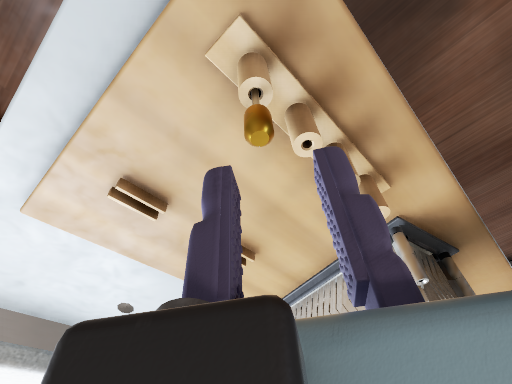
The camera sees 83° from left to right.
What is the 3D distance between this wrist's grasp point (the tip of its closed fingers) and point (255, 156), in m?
0.110

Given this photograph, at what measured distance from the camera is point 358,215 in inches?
3.29

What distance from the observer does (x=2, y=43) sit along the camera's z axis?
0.898 m

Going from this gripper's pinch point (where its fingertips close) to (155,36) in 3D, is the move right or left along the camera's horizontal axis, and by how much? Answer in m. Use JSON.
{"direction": "left", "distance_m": 0.049}

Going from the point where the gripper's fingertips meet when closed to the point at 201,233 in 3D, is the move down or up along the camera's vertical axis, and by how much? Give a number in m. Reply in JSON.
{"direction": "down", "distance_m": 0.018}

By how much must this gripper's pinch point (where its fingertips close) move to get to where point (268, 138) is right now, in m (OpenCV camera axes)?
(0.013, -0.017, 0.005)

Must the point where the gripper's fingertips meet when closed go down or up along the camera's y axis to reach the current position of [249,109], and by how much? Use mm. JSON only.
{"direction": "up", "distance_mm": 32}

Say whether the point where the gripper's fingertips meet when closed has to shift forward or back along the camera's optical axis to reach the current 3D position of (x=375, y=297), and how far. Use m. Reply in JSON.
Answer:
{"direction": "back", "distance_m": 0.050}

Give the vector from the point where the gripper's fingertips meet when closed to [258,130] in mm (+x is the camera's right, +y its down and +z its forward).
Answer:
(9, -20, 2)

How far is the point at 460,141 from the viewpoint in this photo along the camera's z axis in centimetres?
126.2

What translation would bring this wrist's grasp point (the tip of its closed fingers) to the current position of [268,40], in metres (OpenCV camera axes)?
(0.015, -0.083, 0.052)

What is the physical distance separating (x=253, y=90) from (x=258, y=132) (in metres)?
0.042

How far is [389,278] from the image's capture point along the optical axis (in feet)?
0.228

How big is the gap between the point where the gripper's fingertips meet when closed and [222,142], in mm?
104

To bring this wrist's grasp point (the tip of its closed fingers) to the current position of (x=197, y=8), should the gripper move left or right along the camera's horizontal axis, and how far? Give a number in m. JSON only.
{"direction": "left", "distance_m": 0.024}

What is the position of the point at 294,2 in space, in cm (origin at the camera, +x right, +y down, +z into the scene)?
(2.1, -10.3, 15.8)

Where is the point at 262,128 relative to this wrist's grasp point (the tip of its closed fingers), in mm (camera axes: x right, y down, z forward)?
(10, -21, 2)

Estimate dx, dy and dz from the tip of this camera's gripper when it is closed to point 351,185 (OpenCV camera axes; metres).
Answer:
(0.039, 0.003, -0.024)

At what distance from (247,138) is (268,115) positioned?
0.014 metres
